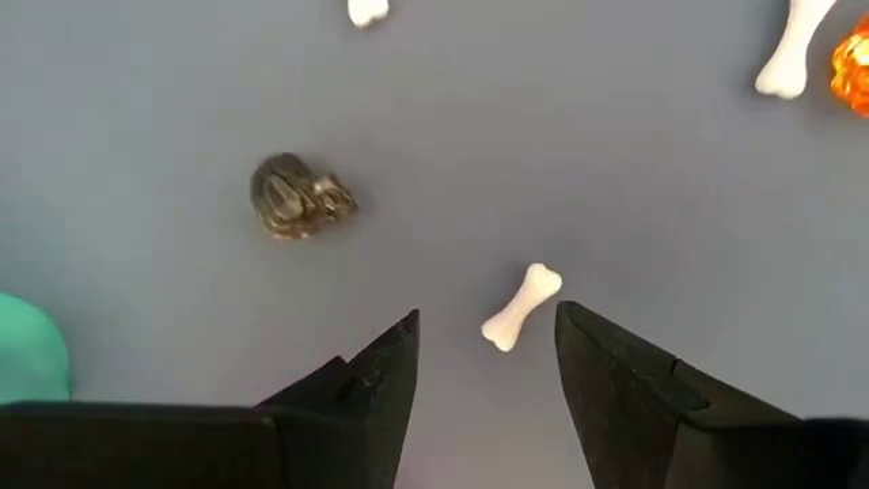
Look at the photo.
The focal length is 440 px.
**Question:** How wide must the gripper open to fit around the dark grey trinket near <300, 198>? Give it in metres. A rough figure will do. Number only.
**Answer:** 0.02

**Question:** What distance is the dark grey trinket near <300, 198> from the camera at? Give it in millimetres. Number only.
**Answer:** 103

